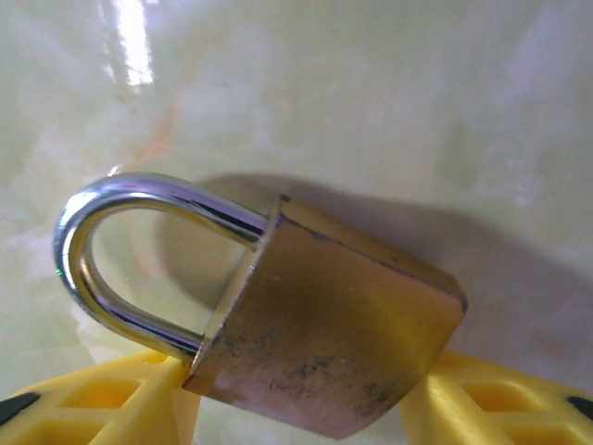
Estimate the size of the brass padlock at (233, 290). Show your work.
Real size ≈ 7.0 cm
Endpoints: (62, 212), (421, 377)
Size in the image = √((421 - 62)² + (377 - 212)²) = 395 px
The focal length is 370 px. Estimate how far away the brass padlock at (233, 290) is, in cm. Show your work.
Distance from the camera = focal length · real size / size in the image = 370 · 7.0 / 395 = 6.6 cm
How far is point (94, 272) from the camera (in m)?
0.07
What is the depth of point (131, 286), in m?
0.08
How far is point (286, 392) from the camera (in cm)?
7.0
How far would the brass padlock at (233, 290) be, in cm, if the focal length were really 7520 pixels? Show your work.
Distance from the camera = focal length · real size / size in the image = 7520 · 7.0 / 395 = 133.3 cm
